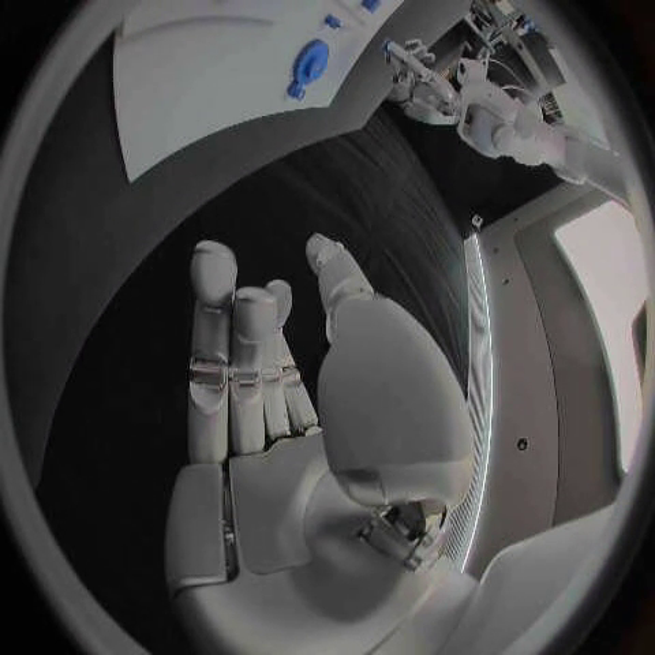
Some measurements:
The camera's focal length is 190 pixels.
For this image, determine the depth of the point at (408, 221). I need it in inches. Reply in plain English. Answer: The point at (408, 221) lies at roughly 53.4 inches from the camera.
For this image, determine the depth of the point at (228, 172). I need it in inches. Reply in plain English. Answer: The point at (228, 172) lies at roughly 9.4 inches from the camera.
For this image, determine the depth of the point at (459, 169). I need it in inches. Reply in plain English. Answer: The point at (459, 169) lies at roughly 76.8 inches from the camera.
